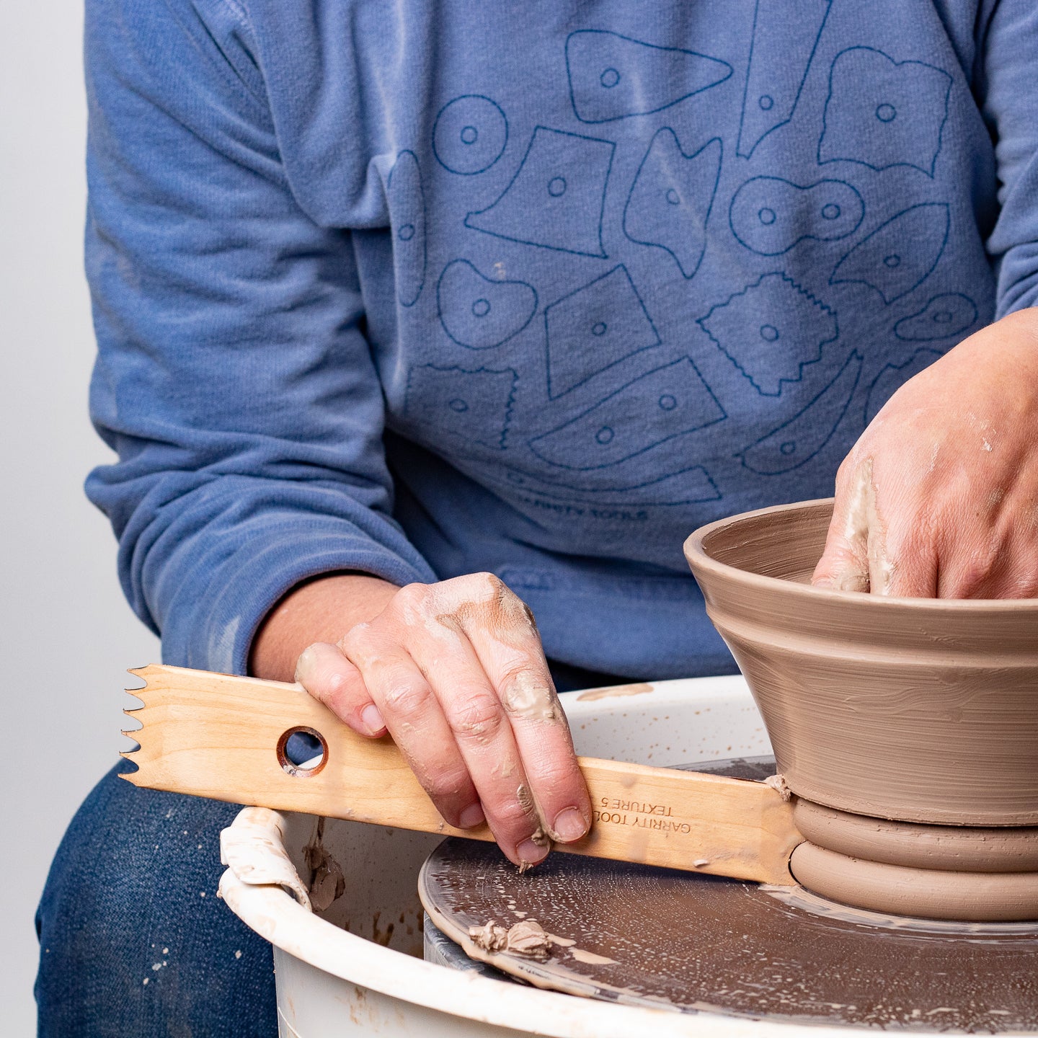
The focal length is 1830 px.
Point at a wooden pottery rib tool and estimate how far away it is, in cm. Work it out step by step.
Pixel: (387, 790)
Edge pixels: (127, 733), (797, 842)
Size in the image = sqrt((797 - 127)**2 + (842 - 733)**2) = 679 px
True size ~ 24.0 cm
Distance = focal length * true size / size in the image = 1830 * 24.0 / 679 = 64.7 cm
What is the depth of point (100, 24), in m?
0.872
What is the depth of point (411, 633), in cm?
64.7
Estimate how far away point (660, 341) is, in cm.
86.8
